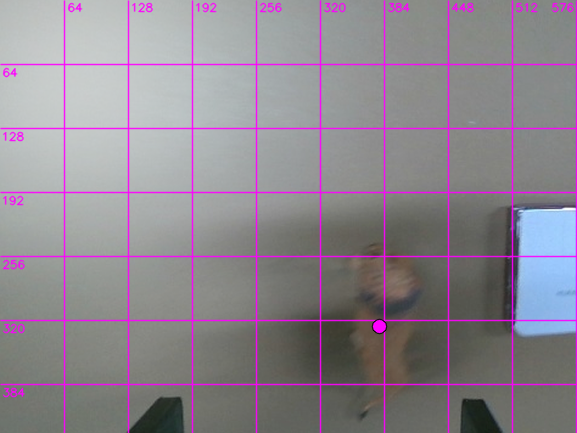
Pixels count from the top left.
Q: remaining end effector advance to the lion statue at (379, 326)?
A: Around 12.3 centimeters forward.
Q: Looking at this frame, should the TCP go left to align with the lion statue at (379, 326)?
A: No
